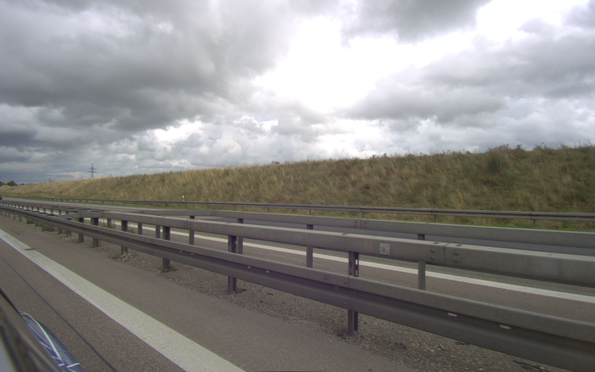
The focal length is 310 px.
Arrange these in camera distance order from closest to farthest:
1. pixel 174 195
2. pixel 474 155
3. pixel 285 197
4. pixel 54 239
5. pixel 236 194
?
pixel 54 239
pixel 474 155
pixel 285 197
pixel 236 194
pixel 174 195

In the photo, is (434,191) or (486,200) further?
(434,191)

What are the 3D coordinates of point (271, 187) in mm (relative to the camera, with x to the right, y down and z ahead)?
(-2555, 305, 37113)

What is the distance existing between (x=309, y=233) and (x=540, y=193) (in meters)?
18.4

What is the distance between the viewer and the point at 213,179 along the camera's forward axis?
47.5 metres

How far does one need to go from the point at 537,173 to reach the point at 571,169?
184 cm

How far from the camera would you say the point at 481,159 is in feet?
86.2

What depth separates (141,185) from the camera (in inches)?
2502

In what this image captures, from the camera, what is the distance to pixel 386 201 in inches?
1022

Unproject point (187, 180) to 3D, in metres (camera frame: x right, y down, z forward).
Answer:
(-17.84, -0.68, 52.36)

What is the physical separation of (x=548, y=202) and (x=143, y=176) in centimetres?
6855

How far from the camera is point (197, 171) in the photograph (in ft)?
181

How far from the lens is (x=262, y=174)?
42.1m

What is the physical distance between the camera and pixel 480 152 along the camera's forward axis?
26.2 metres

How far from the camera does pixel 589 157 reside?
2182cm

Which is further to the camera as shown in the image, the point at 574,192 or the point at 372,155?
the point at 372,155

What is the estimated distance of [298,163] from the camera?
4068 centimetres

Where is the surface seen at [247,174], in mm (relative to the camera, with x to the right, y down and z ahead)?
(-6489, -1383, 44141)

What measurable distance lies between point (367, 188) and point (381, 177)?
2064mm

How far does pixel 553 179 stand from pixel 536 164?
2.19 meters

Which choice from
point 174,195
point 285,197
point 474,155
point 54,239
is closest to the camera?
point 54,239

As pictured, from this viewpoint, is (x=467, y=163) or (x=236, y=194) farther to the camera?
(x=236, y=194)

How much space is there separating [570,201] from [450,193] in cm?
693
